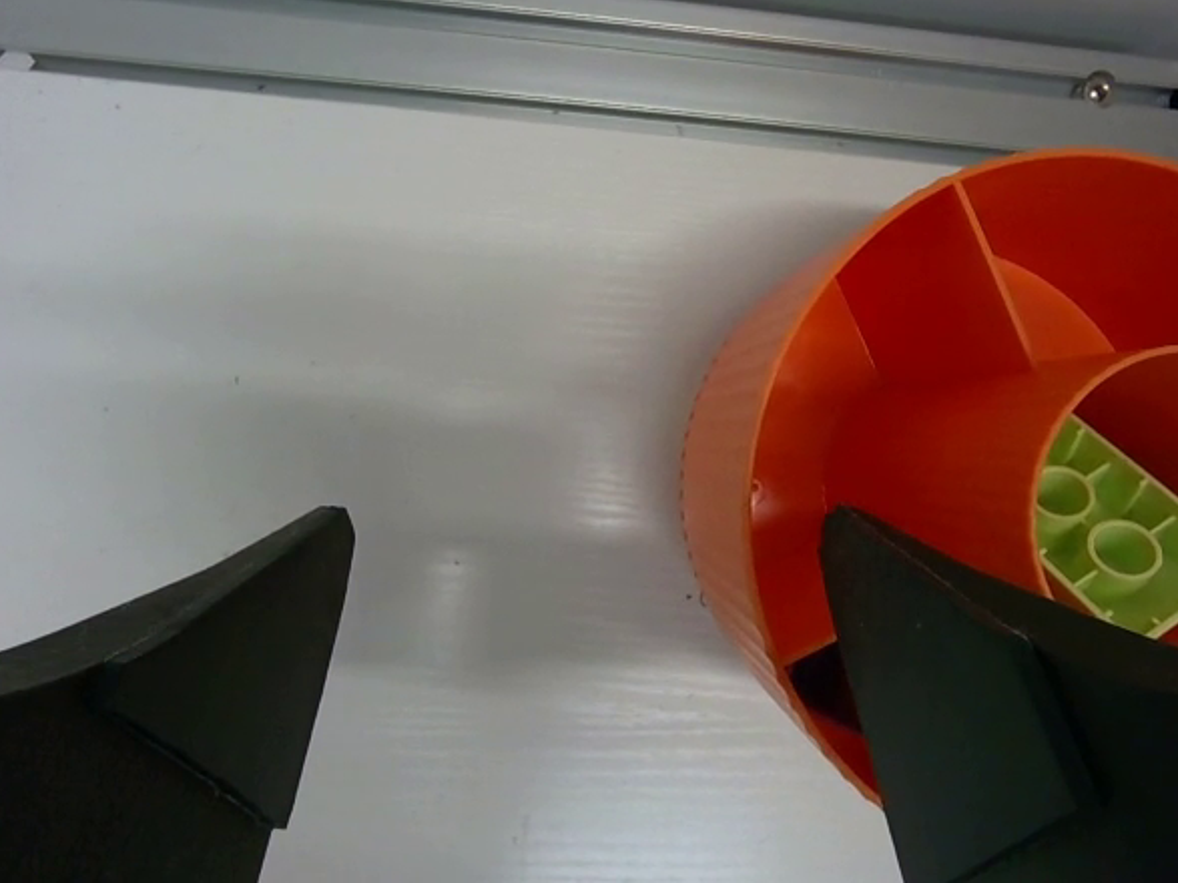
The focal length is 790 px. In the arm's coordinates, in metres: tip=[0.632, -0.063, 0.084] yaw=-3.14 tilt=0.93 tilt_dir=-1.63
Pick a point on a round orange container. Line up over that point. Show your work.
Round orange container: pixel (745, 462)
Where the gripper would land: (561, 503)
Error right in the picture: about 0.031 m
Error up in the picture: about 0.012 m
Picture right, in the arm's axes = (cos(yaw), sin(yaw)) = (cos(-3.14), sin(-3.14)) = (-1.000, -0.002)
Picture up, in the arm's axes = (-sin(yaw), cos(yaw)) = (0.002, -1.000)
Move = error right * picture right + error up * picture up = 0.031 * (-1.000, -0.002) + 0.012 * (0.002, -1.000) = (-0.031, -0.012) m
Target = tip + move = (0.632, -0.063) + (-0.031, -0.012) = (0.601, -0.075) m
Distance to move = sqrt((-0.031)^2 + (-0.012)^2) = 0.033 m
Lined up to begin with (within 0.02 m)? 0.033 >= 0.02, so no
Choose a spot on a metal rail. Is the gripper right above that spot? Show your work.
Metal rail: pixel (546, 51)
Where the gripper would land: (561, 503)
Error right in the picture: about -0.005 m
Error up in the picture: about 0.152 m
Picture right, in the arm's axes = (cos(yaw), sin(yaw)) = (cos(-3.14), sin(-3.14)) = (-1.000, -0.002)
Picture up, in the arm's axes = (-sin(yaw), cos(yaw)) = (0.002, -1.000)
Move = error right * picture right + error up * picture up = -0.005 * (-1.000, -0.002) + 0.152 * (0.002, -1.000) = (0.005, -0.152) m
Target = tip + move = (0.632, -0.063) + (0.005, -0.152) = (0.637, -0.215) m
Distance to move = sqrt(0.005^2 + (-0.152)^2) = 0.152 m
Lined up (within 0.02 m)? 0.152 >= 0.02, so no
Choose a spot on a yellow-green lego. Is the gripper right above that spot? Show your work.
Yellow-green lego: pixel (1126, 526)
Where the gripper would land: (561, 503)
Error right in the picture: about 0.110 m
Error up in the picture: about -0.001 m
Picture right, in the arm's axes = (cos(yaw), sin(yaw)) = (cos(-3.14), sin(-3.14)) = (-1.000, -0.002)
Picture up, in the arm's axes = (-sin(yaw), cos(yaw)) = (0.002, -1.000)
Move = error right * picture right + error up * picture up = 0.110 * (-1.000, -0.002) + (-0.001) * (0.002, -1.000) = (-0.110, 0.001) m
Target = tip + move = (0.632, -0.063) + (-0.110, 0.001) = (0.522, -0.062) m
Distance to move = sqrt((-0.110)^2 + 0.001^2) = 0.110 m
Lined up (within 0.02 m)? 0.110 >= 0.02, so no
